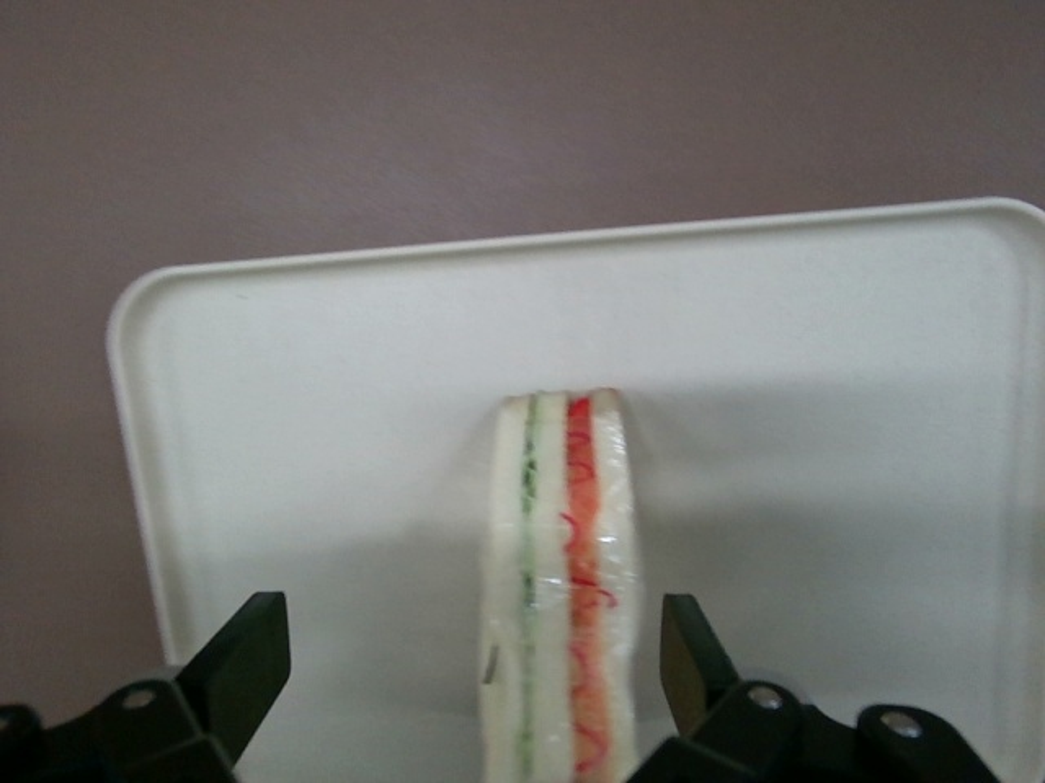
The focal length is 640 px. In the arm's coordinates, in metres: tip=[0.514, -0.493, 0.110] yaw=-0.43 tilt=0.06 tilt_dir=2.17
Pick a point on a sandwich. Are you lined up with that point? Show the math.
Sandwich: pixel (560, 557)
Where the gripper would land: (492, 555)
Offset right in the image: about 0.021 m
Offset up in the image: about 0.002 m
Image right, in the arm's axes = (cos(yaw), sin(yaw)) = (cos(-0.43), sin(-0.43)) = (0.909, -0.417)
Image up, in the arm's axes = (-sin(yaw), cos(yaw)) = (0.417, 0.909)
Move = offset right * image right + offset up * image up = 0.021 * (0.909, -0.417) + 0.002 * (0.417, 0.909) = (0.020, -0.007) m
Goal = tip + move = (0.514, -0.493) + (0.020, -0.007) = (0.534, -0.500) m
Length of the move = sqrt(0.020^2 + (-0.007)^2) = 0.021 m
Lined up (within 0.02 m)? 0.021 >= 0.02, so no
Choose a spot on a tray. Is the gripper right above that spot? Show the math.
Tray: pixel (327, 410)
Where the gripper would land: (492, 555)
Offset right in the image: about -0.076 m
Offset up in the image: about 0.034 m
Image right, in the arm's axes = (cos(yaw), sin(yaw)) = (cos(-0.43), sin(-0.43)) = (0.909, -0.417)
Image up, in the arm's axes = (-sin(yaw), cos(yaw)) = (0.417, 0.909)
Move = offset right * image right + offset up * image up = -0.076 * (0.909, -0.417) + 0.034 * (0.417, 0.909) = (-0.055, 0.063) m
Goal = tip + move = (0.514, -0.493) + (-0.055, 0.063) = (0.459, -0.430) m
Length of the move = sqrt((-0.055)^2 + 0.063^2) = 0.084 m
Lined up (within 0.02 m)? 0.084 >= 0.02, so no
